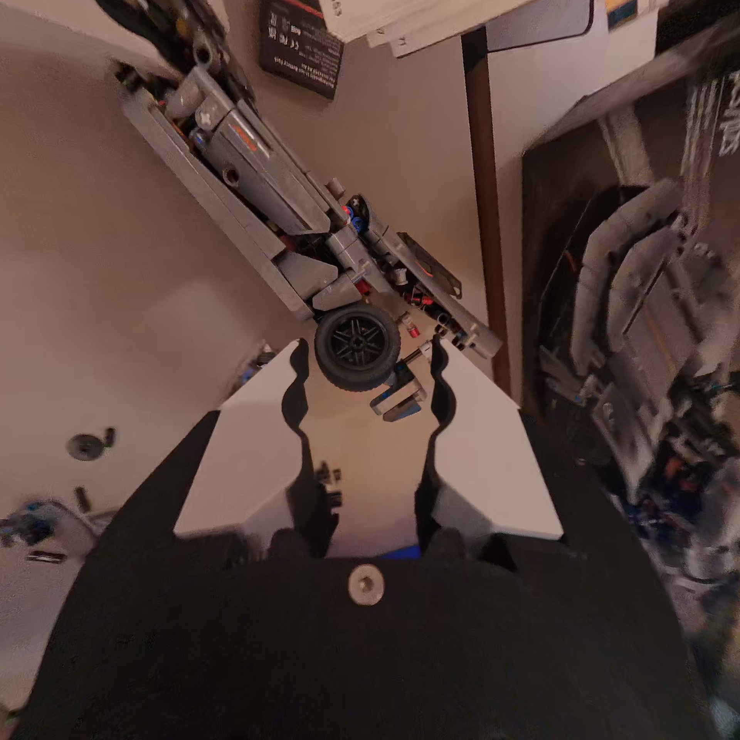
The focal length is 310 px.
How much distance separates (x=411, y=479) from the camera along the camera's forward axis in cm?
35.5

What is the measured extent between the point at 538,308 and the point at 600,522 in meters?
0.273

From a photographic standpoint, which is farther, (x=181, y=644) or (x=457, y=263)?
(x=457, y=263)

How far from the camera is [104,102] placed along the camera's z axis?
197mm

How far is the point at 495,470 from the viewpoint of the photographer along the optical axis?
2.87 inches

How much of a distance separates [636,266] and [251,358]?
0.288 metres

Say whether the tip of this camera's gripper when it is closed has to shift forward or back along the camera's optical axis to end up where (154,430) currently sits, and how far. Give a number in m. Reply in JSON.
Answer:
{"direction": "forward", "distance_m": 0.115}

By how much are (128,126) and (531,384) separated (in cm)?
39.5

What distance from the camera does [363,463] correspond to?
332mm

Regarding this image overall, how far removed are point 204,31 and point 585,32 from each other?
30.7cm

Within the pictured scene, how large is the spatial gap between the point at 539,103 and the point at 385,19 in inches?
8.37

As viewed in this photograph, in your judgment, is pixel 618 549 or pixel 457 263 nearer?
pixel 618 549

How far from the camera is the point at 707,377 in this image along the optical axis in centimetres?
17.7

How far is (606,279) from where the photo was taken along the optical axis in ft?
0.724

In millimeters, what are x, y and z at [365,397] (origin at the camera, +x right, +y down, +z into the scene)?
(-4, 27, 307)

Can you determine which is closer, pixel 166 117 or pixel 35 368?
pixel 166 117

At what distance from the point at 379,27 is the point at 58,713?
20.2cm

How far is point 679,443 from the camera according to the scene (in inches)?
7.85

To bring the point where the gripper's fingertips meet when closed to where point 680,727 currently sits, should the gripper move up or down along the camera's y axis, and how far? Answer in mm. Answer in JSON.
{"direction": "down", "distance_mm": 61}

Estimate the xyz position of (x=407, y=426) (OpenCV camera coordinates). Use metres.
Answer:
(0.040, 0.060, 0.330)

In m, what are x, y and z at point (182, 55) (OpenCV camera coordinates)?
(-0.076, -0.127, 0.125)

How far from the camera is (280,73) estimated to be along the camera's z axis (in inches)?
8.16

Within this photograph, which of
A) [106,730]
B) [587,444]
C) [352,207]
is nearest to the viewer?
[106,730]

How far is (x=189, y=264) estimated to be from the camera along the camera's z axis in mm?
235

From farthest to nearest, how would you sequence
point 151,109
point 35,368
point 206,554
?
point 35,368 → point 151,109 → point 206,554

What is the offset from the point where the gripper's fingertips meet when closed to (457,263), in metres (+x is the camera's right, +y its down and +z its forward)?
(0.080, -0.083, 0.134)

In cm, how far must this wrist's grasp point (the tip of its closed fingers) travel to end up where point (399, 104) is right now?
20.5
